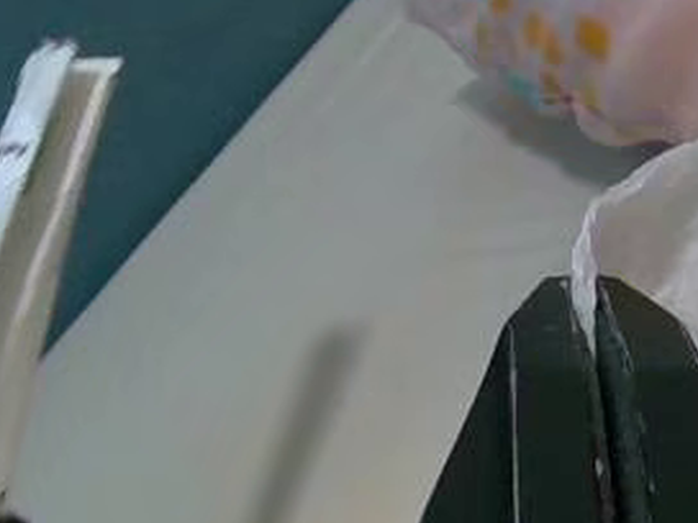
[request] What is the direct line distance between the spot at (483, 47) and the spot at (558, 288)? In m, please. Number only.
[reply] 0.303
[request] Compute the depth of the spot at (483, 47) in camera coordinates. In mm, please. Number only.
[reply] 397
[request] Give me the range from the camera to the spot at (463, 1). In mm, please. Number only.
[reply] 396
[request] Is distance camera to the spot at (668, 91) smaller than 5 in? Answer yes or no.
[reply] No.
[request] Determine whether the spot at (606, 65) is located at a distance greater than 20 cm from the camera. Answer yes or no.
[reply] Yes.
